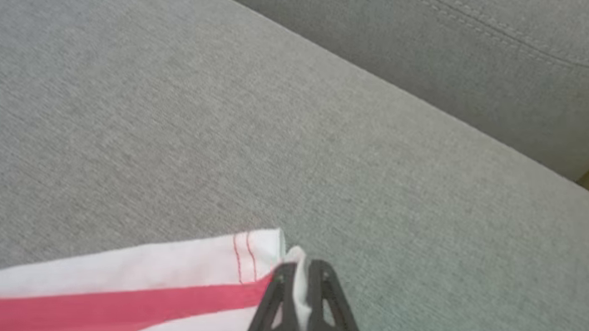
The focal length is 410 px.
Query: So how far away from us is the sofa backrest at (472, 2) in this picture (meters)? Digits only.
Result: 0.299
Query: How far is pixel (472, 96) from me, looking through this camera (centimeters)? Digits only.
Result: 31.6
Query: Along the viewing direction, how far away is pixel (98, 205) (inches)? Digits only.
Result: 6.4
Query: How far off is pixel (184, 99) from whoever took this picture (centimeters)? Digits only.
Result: 19.7
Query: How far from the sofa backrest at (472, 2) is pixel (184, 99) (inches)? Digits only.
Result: 8.5
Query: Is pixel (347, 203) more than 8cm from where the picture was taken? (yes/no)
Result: Yes.
